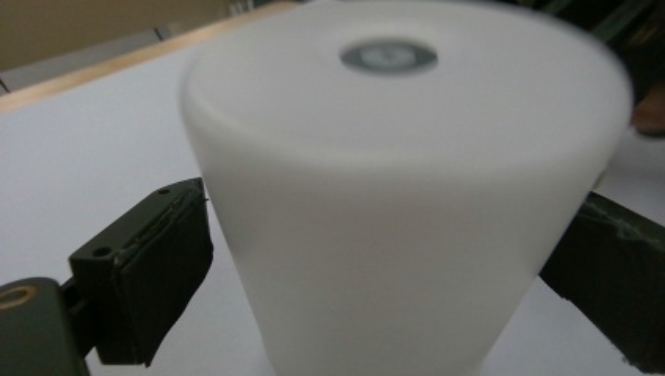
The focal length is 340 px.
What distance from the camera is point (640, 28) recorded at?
13.1 centimetres

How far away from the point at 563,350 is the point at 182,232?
16.2 centimetres

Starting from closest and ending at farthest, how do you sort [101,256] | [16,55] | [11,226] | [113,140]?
1. [101,256]
2. [11,226]
3. [113,140]
4. [16,55]

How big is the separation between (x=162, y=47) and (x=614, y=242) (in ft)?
1.67

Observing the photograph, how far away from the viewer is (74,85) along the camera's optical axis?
370 mm

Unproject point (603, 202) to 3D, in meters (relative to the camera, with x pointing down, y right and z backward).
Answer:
(0.003, 0.057, -0.071)

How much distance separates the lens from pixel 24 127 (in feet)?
0.90

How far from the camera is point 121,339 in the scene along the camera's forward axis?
0.06m

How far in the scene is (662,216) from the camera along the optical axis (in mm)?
198

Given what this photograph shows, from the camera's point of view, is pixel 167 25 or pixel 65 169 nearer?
pixel 65 169

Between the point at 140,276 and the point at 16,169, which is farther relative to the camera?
the point at 16,169

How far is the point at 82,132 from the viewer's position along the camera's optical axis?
268 millimetres

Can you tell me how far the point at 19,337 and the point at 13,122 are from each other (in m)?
0.33

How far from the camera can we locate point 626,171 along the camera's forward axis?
0.23 m

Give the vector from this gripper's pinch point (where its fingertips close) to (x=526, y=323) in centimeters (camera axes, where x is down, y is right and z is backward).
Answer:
(6.0, 7.9, -4.3)

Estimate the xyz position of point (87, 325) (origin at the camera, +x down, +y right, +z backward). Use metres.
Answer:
(0.024, -0.044, -0.060)

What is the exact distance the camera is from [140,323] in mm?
66

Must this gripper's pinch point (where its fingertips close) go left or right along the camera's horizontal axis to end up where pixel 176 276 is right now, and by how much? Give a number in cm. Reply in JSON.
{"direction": "left", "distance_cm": 4.5}

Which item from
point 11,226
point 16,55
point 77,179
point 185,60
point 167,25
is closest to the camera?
point 11,226

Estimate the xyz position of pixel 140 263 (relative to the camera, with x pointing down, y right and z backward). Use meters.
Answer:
(0.014, -0.037, -0.064)

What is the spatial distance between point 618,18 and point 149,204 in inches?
7.19

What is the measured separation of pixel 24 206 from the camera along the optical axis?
0.21 meters

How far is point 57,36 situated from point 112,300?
1.70 metres

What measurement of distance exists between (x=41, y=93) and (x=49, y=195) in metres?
0.22

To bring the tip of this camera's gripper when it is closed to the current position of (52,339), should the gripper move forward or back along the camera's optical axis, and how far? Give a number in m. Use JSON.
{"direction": "back", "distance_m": 0.062}

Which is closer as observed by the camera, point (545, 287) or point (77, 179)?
point (545, 287)

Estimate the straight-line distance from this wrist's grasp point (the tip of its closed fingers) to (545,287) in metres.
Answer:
0.12
